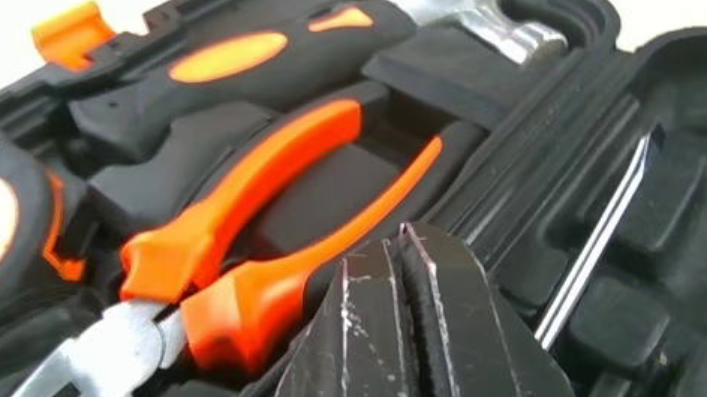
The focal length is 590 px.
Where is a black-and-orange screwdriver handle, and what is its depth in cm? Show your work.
Position in the image: (279, 66)
Opposite edges: (84, 135), (409, 19)
Span in the image = sqrt((409 - 84)^2 + (135 - 19)^2) = 345 px
Real span ≈ 11.2 cm
Distance = focal length * real span / span in the image = 590 * 11.2 / 345 = 19.2 cm
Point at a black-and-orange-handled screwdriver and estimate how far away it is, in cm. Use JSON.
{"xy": [229, 324], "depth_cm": 11.7}
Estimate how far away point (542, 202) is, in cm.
14.1
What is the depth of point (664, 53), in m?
0.17
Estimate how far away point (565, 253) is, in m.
0.14
